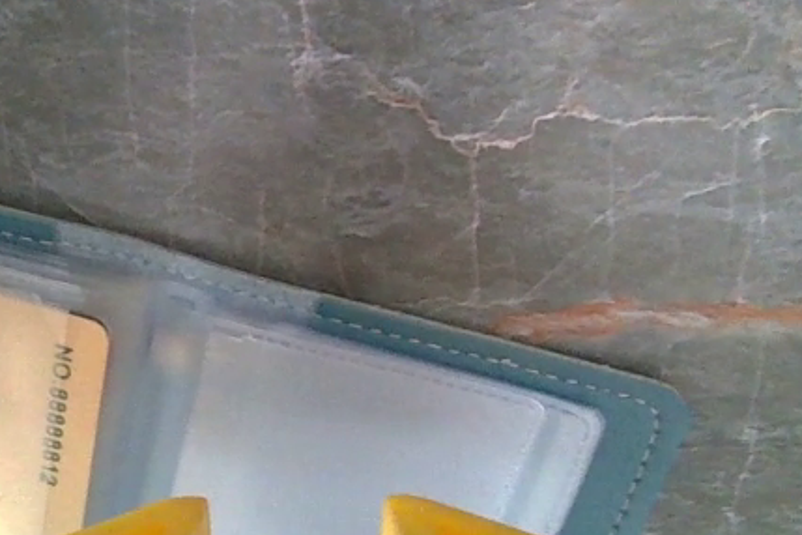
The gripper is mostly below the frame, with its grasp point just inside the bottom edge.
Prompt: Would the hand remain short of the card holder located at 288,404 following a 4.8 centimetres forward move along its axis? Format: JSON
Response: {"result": false}

